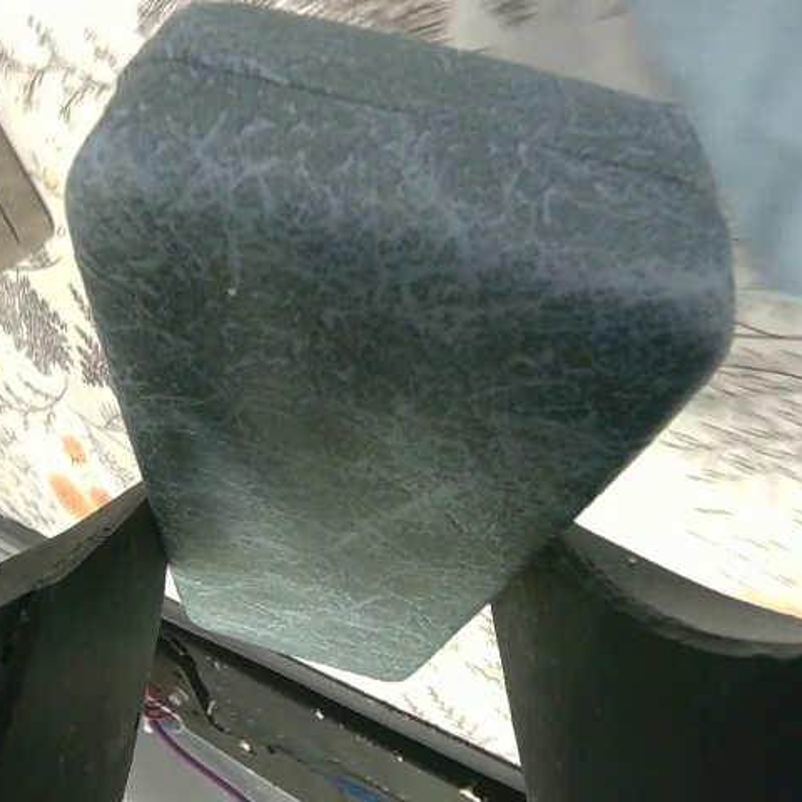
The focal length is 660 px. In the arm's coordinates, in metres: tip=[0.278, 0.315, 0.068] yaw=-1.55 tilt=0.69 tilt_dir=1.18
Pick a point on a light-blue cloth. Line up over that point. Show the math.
Light-blue cloth: pixel (761, 74)
Spot straight below the gripper: (323, 493)
Offset right in the picture ≈ 0.054 m
Offset up in the picture ≈ 0.084 m
Picture right, in the arm's axes = (cos(yaw), sin(yaw)) = (cos(-1.55), sin(-1.55)) = (0.021, -1.000)
Picture up, in the arm's axes = (-sin(yaw), cos(yaw)) = (1.000, 0.021)
Move = offset right * picture right + offset up * picture up = 0.054 * (0.021, -1.000) + 0.084 * (1.000, 0.021) = (0.085, -0.052) m
Goal = tip + move = (0.278, 0.315) + (0.085, -0.052) = (0.363, 0.263) m
Length of the move = sqrt(0.085^2 + (-0.052)^2) = 0.100 m
Already lined up (within 0.02 m)? 0.100 >= 0.02, so no
